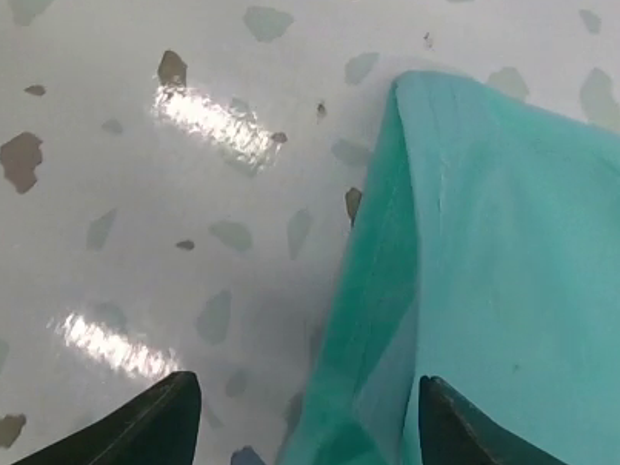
* **camera-to-spot at (234, 293) distance:** 0.182 meters
* **the spot at (420, 111) camera range:** 0.179 meters
* **direct distance the spot at (362, 26)–the spot at (390, 431):** 0.123 meters
* **camera-to-spot at (362, 26) distance:** 0.181 meters
* **the spot at (319, 270) depth (from camera):** 0.183 meters
* **line length the spot at (319, 270) to the spot at (299, 231):** 0.013 meters
